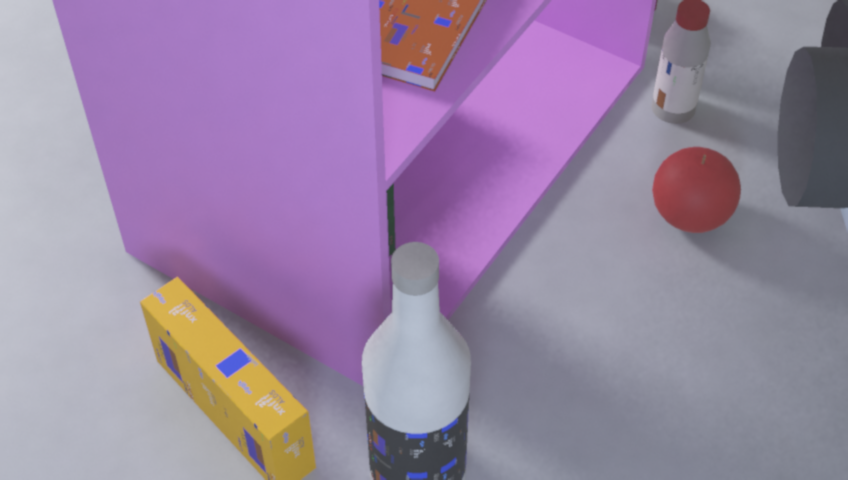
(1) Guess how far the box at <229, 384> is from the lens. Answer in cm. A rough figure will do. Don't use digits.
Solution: one hundred three centimetres
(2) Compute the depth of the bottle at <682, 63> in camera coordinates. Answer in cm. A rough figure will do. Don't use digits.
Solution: one hundred twenty-six centimetres
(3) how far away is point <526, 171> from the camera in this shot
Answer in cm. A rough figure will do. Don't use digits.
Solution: one hundred twenty-seven centimetres
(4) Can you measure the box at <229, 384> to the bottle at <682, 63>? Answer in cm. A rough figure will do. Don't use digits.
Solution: fifty-three centimetres
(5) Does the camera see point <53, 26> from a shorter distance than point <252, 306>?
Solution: no
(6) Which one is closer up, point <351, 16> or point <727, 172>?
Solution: point <351, 16>
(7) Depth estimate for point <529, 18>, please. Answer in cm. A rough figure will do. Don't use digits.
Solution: one hundred two centimetres
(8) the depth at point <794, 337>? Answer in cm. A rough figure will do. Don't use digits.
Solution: one hundred seventeen centimetres
